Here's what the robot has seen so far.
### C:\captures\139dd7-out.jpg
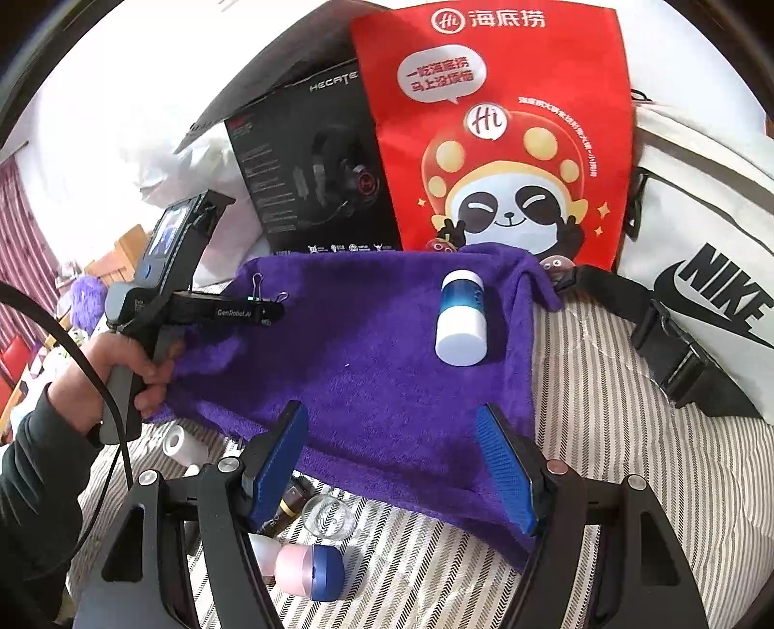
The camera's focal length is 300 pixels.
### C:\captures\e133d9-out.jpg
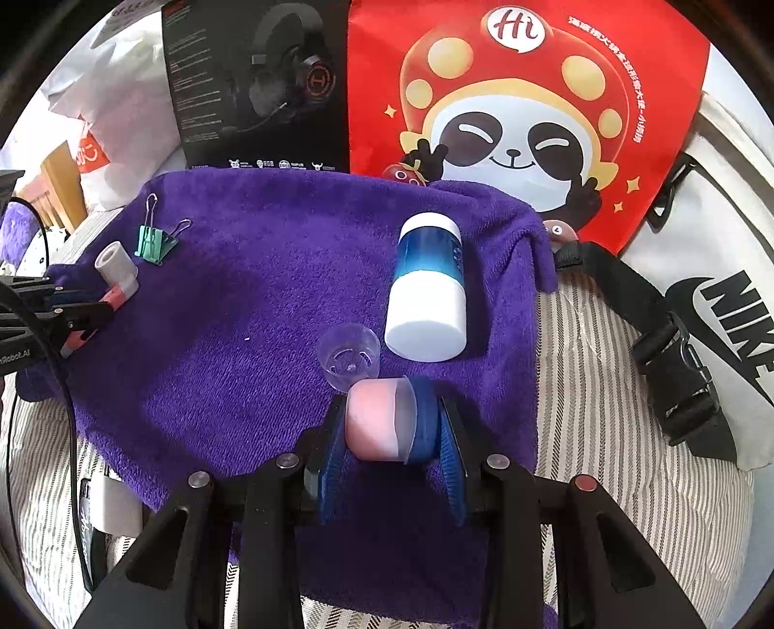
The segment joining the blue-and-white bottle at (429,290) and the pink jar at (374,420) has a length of two inches.
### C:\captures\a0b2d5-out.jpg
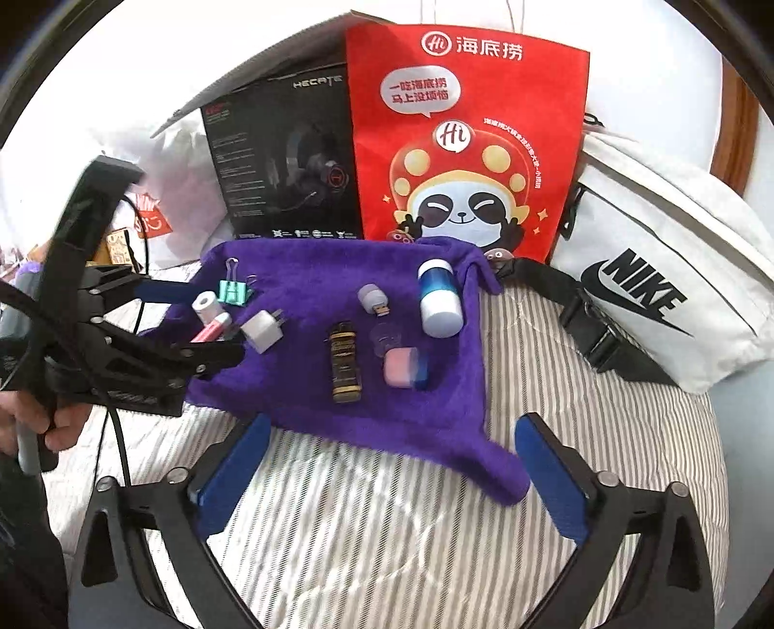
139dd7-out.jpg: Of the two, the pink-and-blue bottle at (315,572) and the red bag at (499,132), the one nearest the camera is the pink-and-blue bottle.
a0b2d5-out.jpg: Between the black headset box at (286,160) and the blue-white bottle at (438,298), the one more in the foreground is the blue-white bottle.
